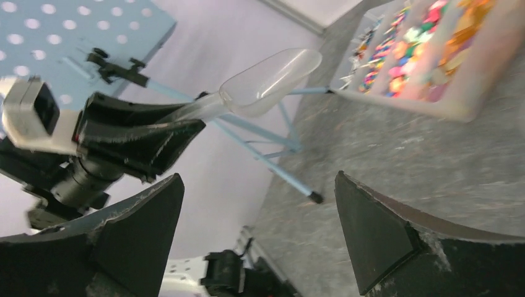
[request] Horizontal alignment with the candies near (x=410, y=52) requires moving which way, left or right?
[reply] right
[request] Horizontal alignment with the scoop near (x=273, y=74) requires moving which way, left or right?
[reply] right
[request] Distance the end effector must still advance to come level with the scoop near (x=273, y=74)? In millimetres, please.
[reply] around 152mm
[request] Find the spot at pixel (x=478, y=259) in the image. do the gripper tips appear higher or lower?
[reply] higher
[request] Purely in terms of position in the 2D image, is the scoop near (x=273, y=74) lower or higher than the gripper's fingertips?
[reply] higher
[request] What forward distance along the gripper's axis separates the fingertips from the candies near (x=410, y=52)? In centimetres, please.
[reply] around 28.2cm
